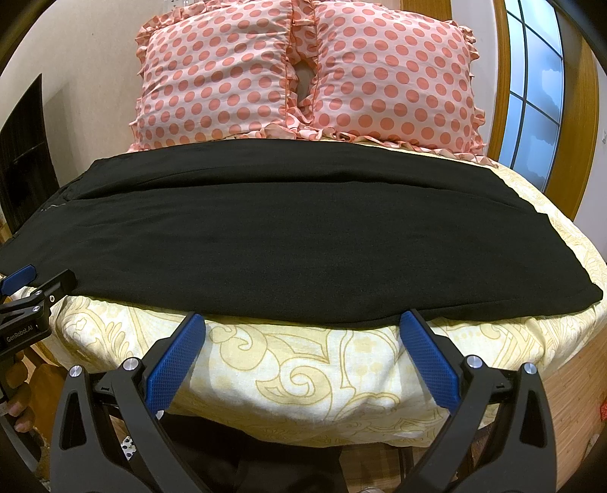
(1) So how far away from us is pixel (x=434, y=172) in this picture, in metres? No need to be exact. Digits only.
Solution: 0.26
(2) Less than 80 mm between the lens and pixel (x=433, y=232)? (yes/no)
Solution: no
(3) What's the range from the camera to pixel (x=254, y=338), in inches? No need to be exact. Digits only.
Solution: 4
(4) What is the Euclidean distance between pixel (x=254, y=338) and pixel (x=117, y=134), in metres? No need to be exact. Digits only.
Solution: 0.89
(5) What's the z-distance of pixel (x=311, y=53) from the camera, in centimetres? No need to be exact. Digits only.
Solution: 42
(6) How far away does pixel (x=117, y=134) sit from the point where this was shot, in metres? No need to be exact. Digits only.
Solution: 0.56
